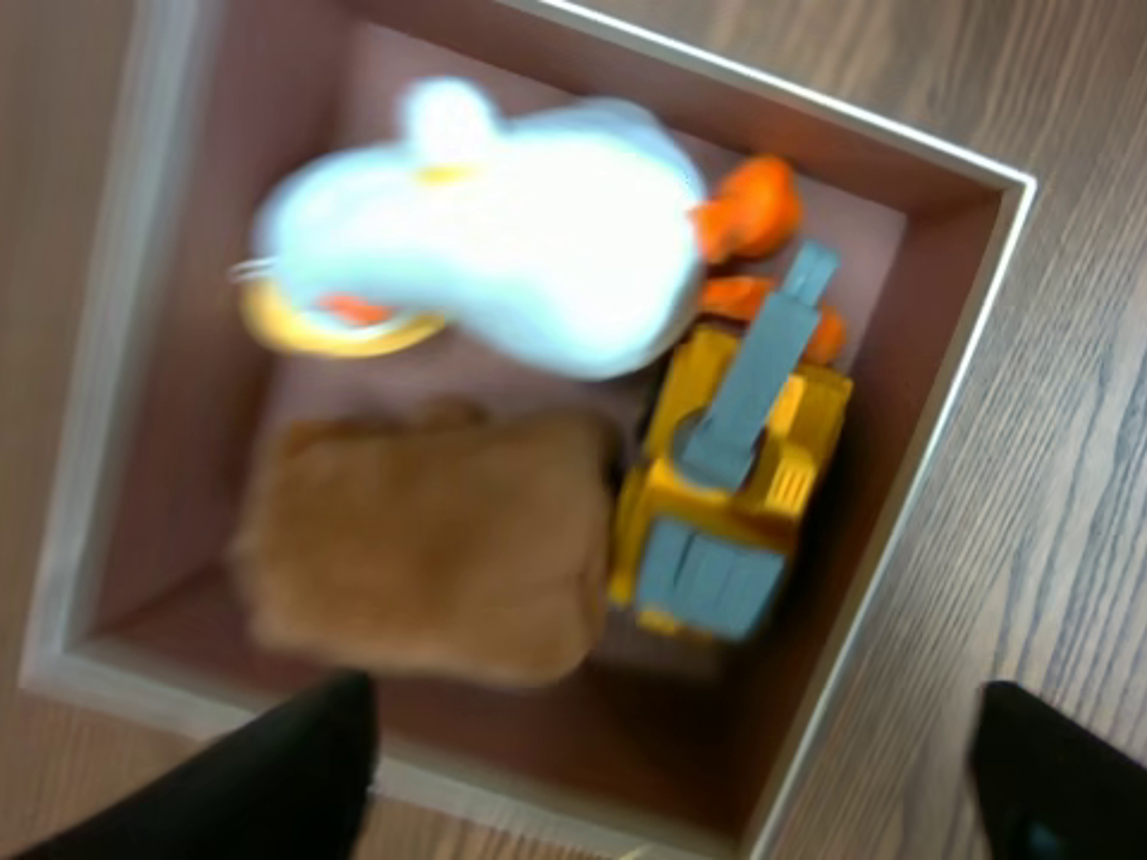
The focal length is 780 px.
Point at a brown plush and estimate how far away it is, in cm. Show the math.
Position in the image: (421, 548)
Edges: (244, 519), (606, 554)
Span in pixels = √((606 - 244)² + (554 - 519)²) = 364 px
Physical span ≈ 9.8 cm
Depth = focal length × physical span / span in pixels = 780 × 9.8 / 364 = 21.0 cm
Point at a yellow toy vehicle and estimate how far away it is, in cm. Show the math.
Position in the image: (746, 426)
Edges: (665, 632), (814, 244)
Span in pixels = √((814 - 665)² + (632 - 244)²) = 416 px
Physical span ≈ 11.2 cm
Depth = focal length × physical span / span in pixels = 780 × 11.2 / 416 = 21.0 cm
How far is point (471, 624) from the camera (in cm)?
20.3
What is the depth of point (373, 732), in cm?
9.8
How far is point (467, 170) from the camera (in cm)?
19.5
